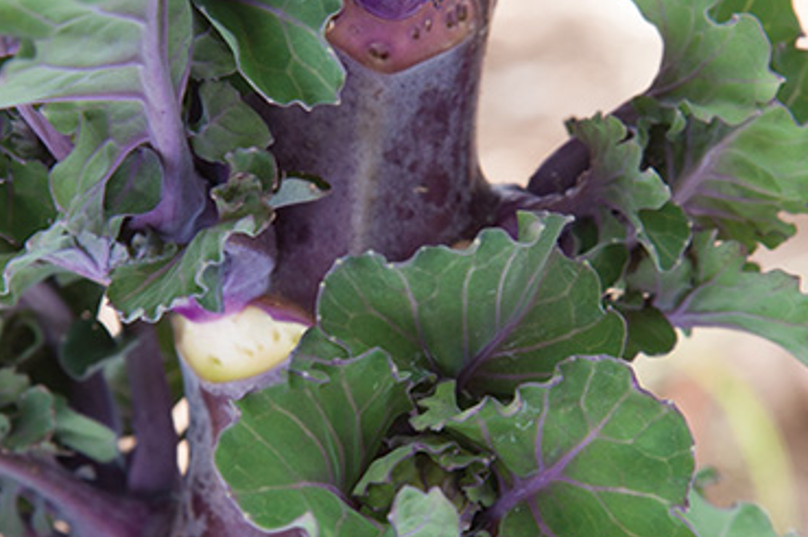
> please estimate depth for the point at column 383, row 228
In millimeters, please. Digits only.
245
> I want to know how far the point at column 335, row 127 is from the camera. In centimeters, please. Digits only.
23.9
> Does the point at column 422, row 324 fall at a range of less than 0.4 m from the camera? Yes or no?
yes
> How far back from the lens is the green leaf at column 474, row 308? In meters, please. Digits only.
0.229
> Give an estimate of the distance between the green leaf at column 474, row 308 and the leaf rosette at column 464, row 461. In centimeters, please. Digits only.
1.7
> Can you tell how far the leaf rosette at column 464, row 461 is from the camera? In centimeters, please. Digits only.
22.5
